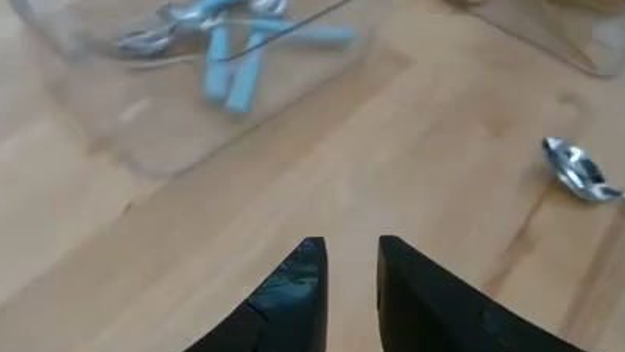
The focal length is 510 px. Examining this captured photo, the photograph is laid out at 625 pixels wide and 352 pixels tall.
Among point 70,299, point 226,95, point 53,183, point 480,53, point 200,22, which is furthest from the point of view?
point 480,53

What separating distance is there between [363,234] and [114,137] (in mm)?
177

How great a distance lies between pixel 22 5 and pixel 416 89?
1.066 feet

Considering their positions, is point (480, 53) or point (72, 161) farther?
point (480, 53)

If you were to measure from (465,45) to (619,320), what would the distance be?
0.257 m

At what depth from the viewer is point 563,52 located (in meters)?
0.474

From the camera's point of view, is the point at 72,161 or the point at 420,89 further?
the point at 420,89

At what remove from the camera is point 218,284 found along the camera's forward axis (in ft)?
0.943

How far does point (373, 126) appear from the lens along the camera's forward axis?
0.381m

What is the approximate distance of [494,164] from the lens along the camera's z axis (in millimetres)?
379

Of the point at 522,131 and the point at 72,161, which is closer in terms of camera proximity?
the point at 72,161

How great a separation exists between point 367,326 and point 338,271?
1.41 inches

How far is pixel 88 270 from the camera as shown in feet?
0.914

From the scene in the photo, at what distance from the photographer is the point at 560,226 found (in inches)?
13.99

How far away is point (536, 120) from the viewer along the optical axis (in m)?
0.416

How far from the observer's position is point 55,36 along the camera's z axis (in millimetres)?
379

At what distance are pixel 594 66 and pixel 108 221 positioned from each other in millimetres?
438

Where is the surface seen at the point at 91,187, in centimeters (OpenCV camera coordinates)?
(-13.8, 0.7, 30.9)

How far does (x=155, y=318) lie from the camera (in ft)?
0.885

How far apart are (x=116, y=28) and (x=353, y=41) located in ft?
0.640

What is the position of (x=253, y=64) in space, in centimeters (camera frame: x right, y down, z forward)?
(-4.5, -8.5, 38.4)

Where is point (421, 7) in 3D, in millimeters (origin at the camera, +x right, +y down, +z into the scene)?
(104, -162, 484)

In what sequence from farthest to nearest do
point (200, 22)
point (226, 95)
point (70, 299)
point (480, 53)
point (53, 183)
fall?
point (480, 53)
point (200, 22)
point (226, 95)
point (53, 183)
point (70, 299)
